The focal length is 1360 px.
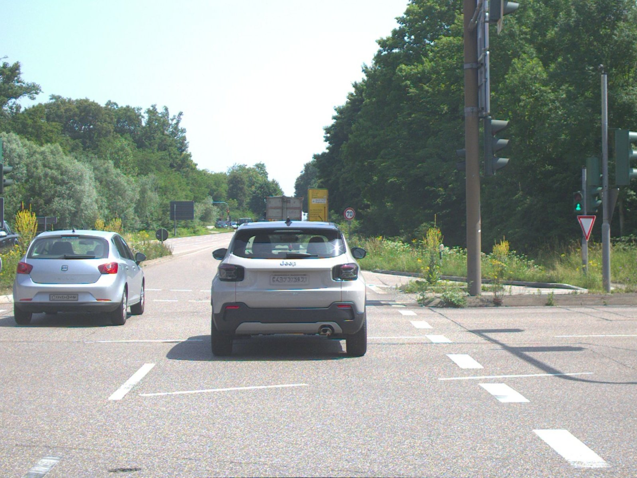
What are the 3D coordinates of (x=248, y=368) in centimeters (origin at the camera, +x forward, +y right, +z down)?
(1432, -73, 135)

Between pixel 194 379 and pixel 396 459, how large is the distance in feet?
16.1

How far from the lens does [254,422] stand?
1040cm

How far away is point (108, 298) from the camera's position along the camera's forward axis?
19.5 meters

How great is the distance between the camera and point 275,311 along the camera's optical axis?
1450 cm

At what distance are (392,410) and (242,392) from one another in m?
1.70

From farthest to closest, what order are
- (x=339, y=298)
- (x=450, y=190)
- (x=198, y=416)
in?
1. (x=450, y=190)
2. (x=339, y=298)
3. (x=198, y=416)

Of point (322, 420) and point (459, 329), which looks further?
point (459, 329)

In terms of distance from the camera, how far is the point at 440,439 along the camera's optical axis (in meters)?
9.51

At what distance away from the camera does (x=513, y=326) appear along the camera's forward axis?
2088 cm

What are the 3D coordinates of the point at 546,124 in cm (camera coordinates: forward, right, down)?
(5553, 929, -464)

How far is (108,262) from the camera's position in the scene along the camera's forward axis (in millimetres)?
19682

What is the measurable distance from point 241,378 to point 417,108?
56.4 m

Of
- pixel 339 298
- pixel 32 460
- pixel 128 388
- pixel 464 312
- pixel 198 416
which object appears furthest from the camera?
pixel 464 312

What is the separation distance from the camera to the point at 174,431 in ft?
32.6

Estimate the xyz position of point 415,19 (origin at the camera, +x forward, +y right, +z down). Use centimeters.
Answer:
(7203, 509, -1151)

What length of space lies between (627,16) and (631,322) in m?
29.7

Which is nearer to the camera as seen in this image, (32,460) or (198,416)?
(32,460)

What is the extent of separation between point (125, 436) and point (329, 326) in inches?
198

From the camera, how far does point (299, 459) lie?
28.6 feet

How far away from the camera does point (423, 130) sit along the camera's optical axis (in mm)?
67582

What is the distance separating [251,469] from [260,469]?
2.9 inches

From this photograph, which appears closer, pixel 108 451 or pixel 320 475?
pixel 320 475
